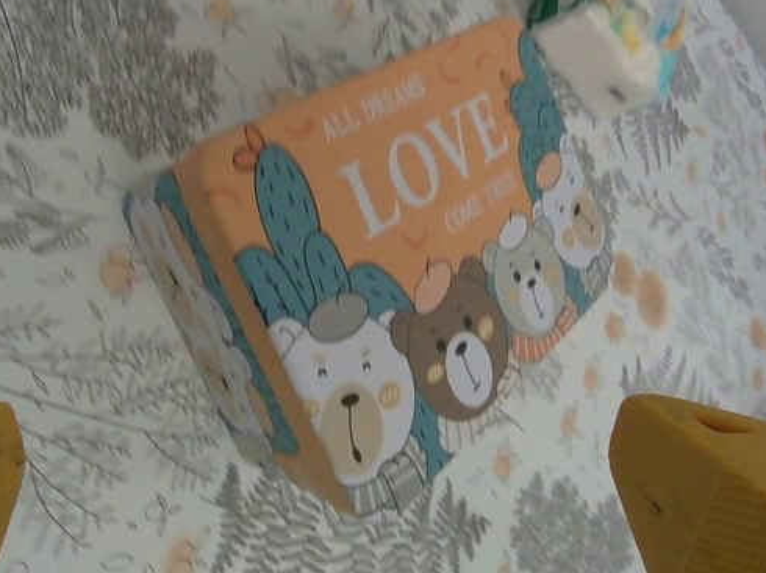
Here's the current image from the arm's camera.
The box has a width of 0.126 meters.
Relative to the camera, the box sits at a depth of 0.201 meters.
